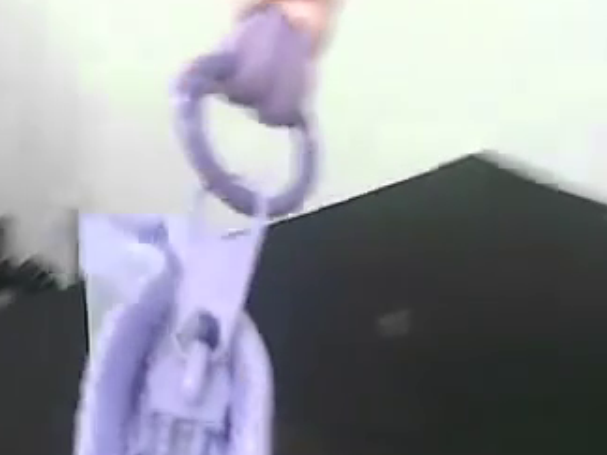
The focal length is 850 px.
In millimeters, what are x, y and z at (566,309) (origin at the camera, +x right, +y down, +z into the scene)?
(166, 53, 567)

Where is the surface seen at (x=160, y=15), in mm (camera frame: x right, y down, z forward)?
(-238, -353, 1408)

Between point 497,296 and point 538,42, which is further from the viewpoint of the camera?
point 538,42

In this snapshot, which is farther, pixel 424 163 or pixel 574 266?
pixel 424 163

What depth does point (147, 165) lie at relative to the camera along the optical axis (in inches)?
61.78

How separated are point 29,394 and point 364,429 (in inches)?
7.44

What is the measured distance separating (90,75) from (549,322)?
1307 millimetres

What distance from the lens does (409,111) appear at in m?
1.013

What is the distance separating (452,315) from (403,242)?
10.3 cm

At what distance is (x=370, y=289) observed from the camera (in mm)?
582

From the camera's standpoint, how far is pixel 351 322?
0.545 m

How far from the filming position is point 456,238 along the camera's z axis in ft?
2.142

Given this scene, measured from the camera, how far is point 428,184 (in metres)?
0.747

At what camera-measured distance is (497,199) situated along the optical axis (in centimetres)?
72.9

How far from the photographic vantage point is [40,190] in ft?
6.254

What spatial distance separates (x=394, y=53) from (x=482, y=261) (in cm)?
45.2

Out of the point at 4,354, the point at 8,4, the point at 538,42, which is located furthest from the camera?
the point at 8,4

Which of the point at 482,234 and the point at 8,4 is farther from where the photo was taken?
the point at 8,4

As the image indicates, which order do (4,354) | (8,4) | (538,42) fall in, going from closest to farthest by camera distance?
(4,354), (538,42), (8,4)

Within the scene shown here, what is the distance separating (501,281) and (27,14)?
1435 millimetres

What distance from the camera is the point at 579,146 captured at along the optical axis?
33.52 inches

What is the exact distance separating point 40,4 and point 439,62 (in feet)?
3.581

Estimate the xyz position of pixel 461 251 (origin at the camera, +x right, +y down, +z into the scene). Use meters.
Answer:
(0.113, 0.018, 0.633)
